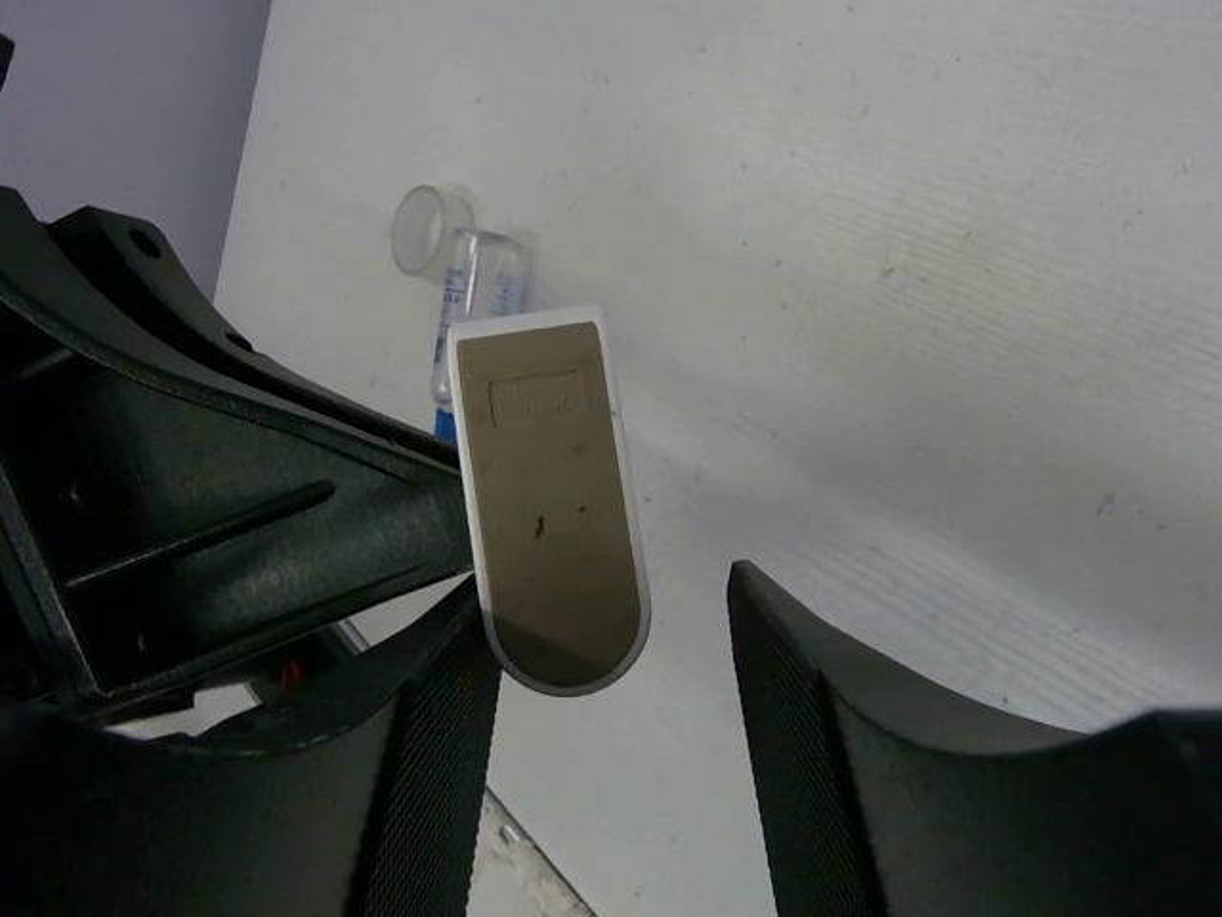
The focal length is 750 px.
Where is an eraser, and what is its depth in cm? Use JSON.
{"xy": [556, 497], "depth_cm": 12.0}
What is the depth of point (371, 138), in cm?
46.8
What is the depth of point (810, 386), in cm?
27.7
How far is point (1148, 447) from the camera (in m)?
0.210
